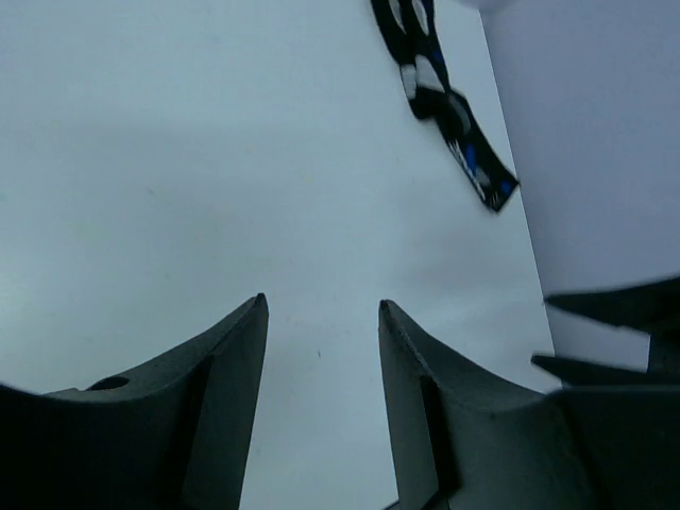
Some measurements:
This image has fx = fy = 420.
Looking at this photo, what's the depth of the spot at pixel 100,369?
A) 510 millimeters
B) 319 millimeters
B) 319 millimeters
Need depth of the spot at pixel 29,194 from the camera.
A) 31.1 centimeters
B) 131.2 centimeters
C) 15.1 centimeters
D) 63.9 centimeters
A) 31.1 centimeters
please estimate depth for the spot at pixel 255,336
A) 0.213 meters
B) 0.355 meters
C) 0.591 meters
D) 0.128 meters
D) 0.128 meters
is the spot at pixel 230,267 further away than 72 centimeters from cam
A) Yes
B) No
B) No
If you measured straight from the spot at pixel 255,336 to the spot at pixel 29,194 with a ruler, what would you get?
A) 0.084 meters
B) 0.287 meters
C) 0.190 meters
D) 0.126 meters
B) 0.287 meters
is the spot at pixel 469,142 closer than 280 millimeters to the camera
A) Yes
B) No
B) No
